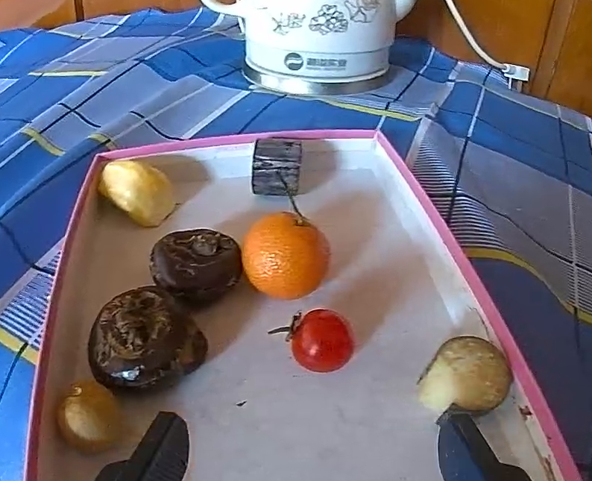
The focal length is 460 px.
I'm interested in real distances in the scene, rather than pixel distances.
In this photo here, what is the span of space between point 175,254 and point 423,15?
19.31 inches

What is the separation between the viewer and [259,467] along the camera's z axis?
0.16 m

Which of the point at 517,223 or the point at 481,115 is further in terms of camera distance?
the point at 481,115

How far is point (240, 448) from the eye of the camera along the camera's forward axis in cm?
16.3

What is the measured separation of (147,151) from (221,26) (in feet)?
1.35

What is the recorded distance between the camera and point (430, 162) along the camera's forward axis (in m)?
0.31

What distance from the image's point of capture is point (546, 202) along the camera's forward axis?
0.31 metres

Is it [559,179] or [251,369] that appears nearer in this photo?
[251,369]

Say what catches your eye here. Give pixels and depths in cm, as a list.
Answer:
- pink-rimmed white tray (70, 255): 21.1 cm

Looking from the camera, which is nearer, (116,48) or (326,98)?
(326,98)

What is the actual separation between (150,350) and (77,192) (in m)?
0.16

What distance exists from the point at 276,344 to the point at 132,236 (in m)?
0.11

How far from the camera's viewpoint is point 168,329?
0.18 meters

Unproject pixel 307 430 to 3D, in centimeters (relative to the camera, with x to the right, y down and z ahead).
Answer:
(0.4, 7.5, 17.0)

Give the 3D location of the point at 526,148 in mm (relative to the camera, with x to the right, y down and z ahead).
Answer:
(207, -89, 374)

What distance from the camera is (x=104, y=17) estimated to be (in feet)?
2.21

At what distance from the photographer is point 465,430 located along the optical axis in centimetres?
9.7

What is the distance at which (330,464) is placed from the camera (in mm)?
159
